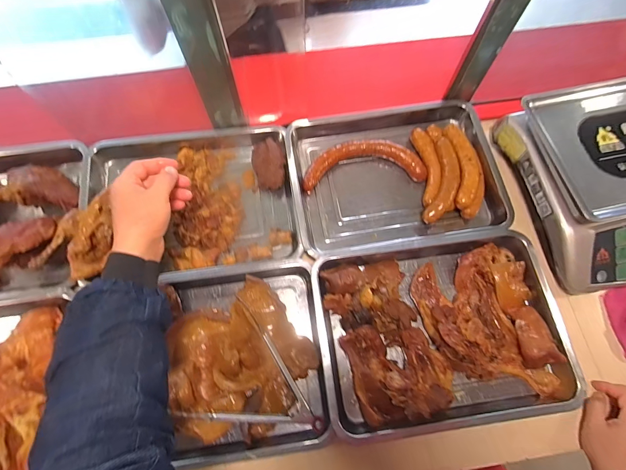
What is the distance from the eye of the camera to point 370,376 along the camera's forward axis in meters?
0.491

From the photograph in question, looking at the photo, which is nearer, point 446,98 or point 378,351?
point 378,351

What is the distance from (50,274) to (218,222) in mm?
307

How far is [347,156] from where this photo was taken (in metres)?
0.637

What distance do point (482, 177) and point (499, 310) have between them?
0.250 m

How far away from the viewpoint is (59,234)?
52.2 cm

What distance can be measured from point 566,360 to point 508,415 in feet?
0.407

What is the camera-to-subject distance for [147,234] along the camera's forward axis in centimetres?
36.4

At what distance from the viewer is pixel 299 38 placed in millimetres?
2173

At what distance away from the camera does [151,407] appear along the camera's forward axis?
1.040 ft

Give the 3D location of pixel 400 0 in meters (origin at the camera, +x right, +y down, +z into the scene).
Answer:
(0.621, -1.651, 2.292)

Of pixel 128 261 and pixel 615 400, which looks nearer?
pixel 128 261

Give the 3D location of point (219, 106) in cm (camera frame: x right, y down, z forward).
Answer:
(-17.2, -23.8, 60.0)

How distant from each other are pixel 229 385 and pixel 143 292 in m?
0.221

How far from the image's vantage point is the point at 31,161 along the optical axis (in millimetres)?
638

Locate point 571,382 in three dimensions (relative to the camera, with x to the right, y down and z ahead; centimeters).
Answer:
(39.5, 22.6, 49.7)

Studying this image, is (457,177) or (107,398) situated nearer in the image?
(107,398)

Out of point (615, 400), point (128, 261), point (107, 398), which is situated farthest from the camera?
point (615, 400)

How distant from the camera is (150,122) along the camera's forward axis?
27.22 inches

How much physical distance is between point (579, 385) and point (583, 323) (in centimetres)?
12.0

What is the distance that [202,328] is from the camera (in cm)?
52.9

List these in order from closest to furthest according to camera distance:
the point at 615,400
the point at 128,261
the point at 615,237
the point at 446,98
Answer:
the point at 128,261
the point at 615,400
the point at 615,237
the point at 446,98

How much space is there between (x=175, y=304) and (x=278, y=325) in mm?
170
